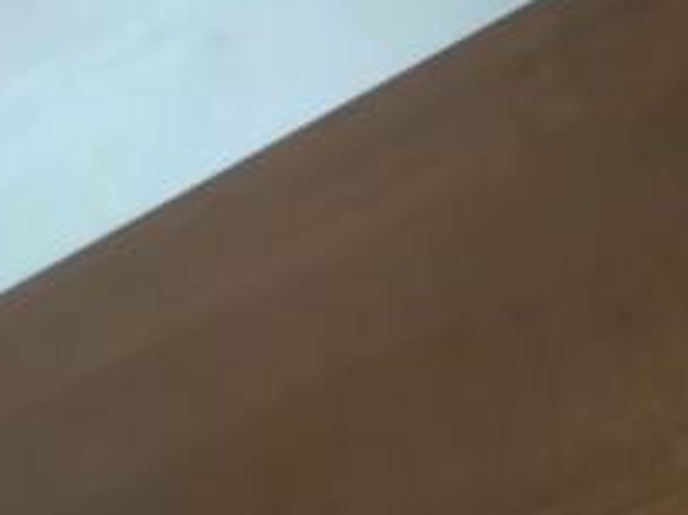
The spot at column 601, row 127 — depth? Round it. 68 centimetres.
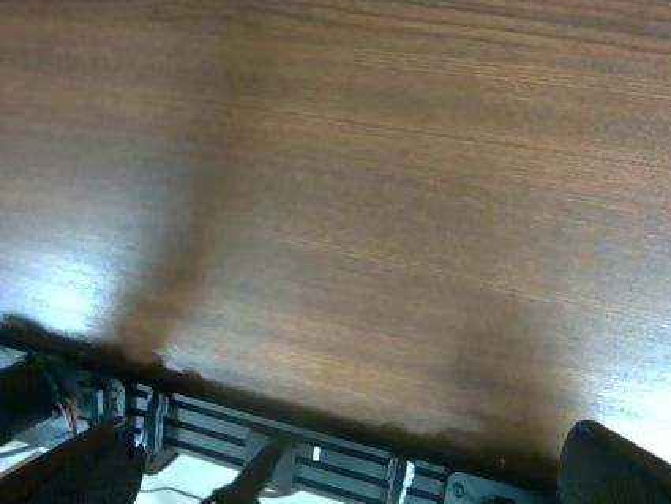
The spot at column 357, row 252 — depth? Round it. 42 centimetres.
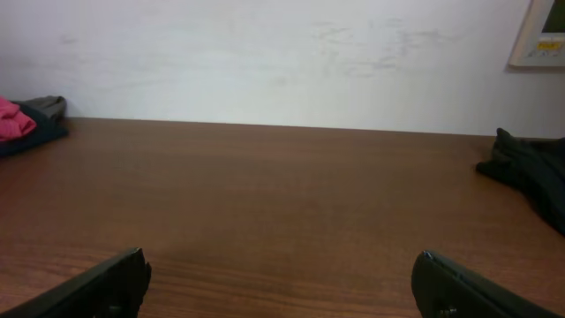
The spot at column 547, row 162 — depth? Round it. 42 centimetres.
